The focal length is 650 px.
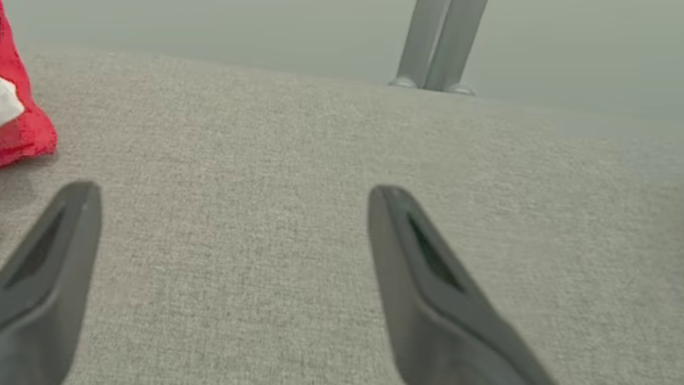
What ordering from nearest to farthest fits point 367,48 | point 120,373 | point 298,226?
point 120,373 → point 298,226 → point 367,48

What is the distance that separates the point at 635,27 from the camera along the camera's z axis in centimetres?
78.2

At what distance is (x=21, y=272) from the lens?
0.081 meters

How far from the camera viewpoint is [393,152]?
368 millimetres

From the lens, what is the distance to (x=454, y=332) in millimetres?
82

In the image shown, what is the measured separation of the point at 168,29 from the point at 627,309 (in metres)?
0.583

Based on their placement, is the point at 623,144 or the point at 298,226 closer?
the point at 298,226

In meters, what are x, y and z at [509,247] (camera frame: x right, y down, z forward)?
(0.074, 0.024, 0.313)

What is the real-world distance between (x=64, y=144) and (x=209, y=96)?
0.103 m

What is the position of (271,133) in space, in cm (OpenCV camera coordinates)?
(-3.9, -3.3, 35.9)

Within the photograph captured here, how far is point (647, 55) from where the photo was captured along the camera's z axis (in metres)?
0.803

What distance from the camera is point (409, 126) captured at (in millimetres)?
402

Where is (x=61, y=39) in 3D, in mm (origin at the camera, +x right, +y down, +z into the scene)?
(-326, -182, 712)

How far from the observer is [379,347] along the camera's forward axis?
249mm

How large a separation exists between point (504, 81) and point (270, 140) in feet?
1.696

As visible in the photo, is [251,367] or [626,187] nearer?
[251,367]

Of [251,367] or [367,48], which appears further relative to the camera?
[367,48]

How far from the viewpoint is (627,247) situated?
0.331 metres

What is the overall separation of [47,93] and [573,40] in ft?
2.019

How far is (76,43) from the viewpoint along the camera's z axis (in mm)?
716

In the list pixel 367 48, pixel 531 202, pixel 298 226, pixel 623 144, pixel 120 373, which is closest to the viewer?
pixel 120 373

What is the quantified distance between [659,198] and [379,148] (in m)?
0.148

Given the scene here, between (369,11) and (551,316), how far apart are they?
52.6 cm
